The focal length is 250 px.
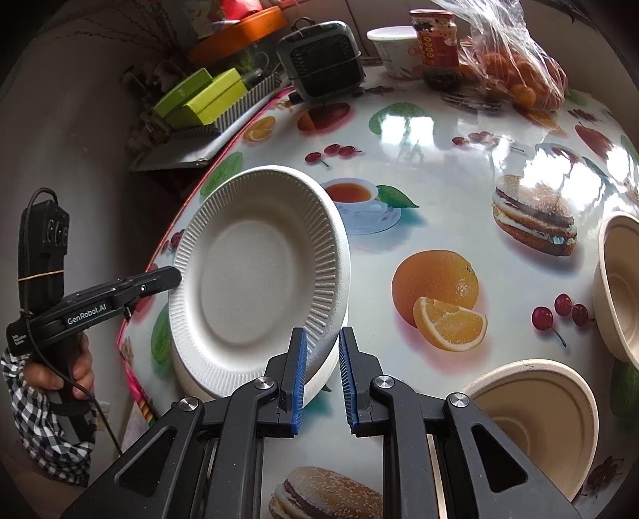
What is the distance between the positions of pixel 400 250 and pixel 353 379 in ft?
0.421

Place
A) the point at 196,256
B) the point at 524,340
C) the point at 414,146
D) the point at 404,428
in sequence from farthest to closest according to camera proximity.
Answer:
the point at 414,146
the point at 196,256
the point at 524,340
the point at 404,428

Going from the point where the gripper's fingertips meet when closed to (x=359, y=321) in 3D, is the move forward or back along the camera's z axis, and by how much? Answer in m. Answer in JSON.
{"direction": "forward", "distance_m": 0.045}

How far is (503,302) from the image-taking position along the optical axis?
0.139 m

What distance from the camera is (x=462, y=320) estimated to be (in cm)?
14.6

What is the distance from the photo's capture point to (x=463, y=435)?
0.049 metres

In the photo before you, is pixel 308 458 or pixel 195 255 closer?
pixel 308 458

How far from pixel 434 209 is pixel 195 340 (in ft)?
0.736

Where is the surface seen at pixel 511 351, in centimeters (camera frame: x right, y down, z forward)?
(13.2, 5.4, 12.3)

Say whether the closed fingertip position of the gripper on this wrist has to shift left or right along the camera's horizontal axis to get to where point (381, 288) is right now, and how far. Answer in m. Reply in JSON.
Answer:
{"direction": "right", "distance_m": 0.045}

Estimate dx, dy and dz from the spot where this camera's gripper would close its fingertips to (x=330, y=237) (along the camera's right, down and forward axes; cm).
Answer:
(0.5, -5.5, 0.6)

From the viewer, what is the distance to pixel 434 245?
17.7cm

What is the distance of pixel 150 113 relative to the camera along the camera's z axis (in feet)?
2.003

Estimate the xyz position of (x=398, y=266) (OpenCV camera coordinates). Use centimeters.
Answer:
(6.1, -0.4, 18.1)

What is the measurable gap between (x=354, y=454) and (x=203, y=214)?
0.225 m

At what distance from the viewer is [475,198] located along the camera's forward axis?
17.8cm

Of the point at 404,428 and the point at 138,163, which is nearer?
the point at 404,428

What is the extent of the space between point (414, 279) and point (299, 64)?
0.341 metres

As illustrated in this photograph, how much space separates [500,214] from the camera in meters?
0.163

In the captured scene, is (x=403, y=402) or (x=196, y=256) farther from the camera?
(x=196, y=256)

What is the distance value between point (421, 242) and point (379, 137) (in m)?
0.152

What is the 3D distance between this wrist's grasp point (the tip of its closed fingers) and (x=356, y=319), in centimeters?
5.4

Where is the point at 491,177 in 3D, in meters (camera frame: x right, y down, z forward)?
(0.164, -0.089, 0.179)

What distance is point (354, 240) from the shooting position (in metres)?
0.205

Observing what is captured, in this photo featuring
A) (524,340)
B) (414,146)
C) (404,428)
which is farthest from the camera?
(414,146)

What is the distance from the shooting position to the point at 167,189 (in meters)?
0.934

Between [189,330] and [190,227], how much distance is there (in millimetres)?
91
